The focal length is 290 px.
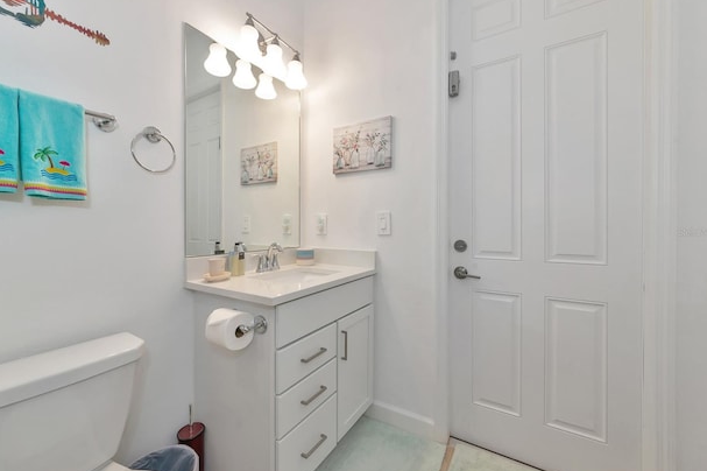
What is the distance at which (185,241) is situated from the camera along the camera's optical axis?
48.7 inches

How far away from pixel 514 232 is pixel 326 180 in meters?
1.06

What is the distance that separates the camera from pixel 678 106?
1.06 m

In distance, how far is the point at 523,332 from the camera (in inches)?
53.1

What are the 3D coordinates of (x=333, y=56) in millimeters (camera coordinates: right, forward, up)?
(-125, 1754, 1102)

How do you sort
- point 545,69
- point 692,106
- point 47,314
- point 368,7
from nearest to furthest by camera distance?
point 47,314 < point 692,106 < point 545,69 < point 368,7

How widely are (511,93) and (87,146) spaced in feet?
5.68

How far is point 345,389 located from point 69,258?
3.95 feet

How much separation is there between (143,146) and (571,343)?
6.37 ft

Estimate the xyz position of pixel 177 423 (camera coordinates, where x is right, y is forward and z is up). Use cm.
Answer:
(-75, 122, -80)

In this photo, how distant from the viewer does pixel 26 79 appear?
2.76 feet

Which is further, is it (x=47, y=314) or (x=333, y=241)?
(x=333, y=241)

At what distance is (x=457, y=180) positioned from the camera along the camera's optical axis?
58.1 inches

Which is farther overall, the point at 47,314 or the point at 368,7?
the point at 368,7

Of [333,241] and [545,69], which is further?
[333,241]

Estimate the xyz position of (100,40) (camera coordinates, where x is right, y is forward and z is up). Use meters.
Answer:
(-0.90, 0.99, 0.69)

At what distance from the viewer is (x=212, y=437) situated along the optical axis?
119 cm

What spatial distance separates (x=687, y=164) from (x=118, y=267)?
6.89ft

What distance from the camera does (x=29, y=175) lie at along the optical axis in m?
0.82

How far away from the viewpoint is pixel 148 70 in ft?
3.65

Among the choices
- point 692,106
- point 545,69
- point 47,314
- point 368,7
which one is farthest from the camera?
point 368,7

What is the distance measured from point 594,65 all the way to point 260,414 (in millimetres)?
1887

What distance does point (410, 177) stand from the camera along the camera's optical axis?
152cm
